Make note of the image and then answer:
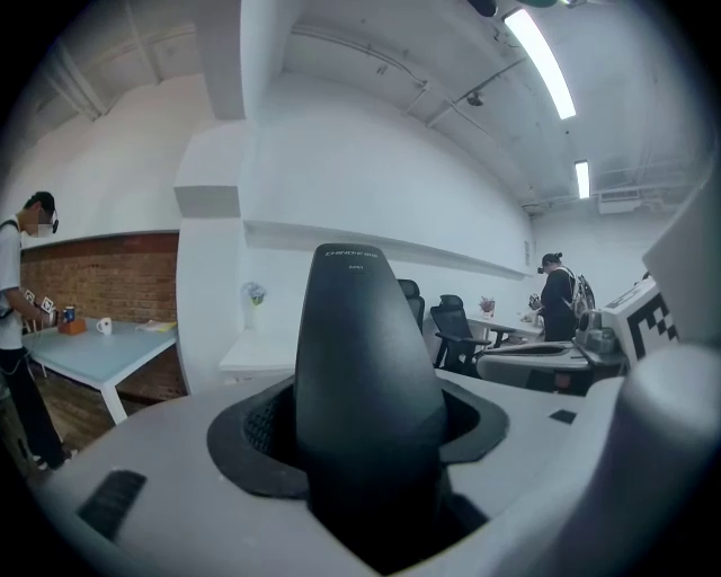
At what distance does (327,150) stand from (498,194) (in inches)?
119.46

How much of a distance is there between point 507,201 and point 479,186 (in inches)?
48.61

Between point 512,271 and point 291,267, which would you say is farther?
point 512,271

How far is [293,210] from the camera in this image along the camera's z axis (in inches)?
40.19

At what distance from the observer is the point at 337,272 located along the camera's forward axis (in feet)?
0.361

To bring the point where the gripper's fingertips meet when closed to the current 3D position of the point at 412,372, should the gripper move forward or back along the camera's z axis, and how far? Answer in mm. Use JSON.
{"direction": "back", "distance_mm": 35}

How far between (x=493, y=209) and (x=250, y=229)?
3247 millimetres

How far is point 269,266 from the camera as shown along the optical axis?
1.116m

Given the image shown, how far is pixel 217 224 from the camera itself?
2.646 feet

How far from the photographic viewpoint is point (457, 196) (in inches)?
69.04

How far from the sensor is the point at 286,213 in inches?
39.51

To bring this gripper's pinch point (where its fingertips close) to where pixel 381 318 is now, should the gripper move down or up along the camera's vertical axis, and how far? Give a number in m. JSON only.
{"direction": "up", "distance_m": 0.036}

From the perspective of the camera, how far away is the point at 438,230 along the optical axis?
1590 millimetres

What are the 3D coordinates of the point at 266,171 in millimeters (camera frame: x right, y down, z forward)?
(-640, -776, 925)

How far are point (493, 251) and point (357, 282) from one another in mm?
2889

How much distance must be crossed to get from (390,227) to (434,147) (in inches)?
53.87

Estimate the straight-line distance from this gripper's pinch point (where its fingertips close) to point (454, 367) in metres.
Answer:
1.730

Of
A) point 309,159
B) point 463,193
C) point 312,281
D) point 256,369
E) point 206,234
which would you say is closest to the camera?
point 312,281

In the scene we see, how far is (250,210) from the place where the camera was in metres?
0.906

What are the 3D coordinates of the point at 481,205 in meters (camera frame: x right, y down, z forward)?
(1.714, -1.170, 2.003)

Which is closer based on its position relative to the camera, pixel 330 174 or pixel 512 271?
pixel 330 174

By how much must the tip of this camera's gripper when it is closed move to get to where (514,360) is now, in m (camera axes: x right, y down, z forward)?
(0.127, 0.011, 0.003)

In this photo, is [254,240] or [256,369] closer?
[256,369]

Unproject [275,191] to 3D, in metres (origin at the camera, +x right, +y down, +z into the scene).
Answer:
(-0.568, -0.635, 0.963)

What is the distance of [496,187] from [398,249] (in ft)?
8.520

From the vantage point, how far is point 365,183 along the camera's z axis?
1233 mm

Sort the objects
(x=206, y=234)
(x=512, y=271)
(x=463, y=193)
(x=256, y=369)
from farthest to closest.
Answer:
(x=512, y=271)
(x=463, y=193)
(x=206, y=234)
(x=256, y=369)
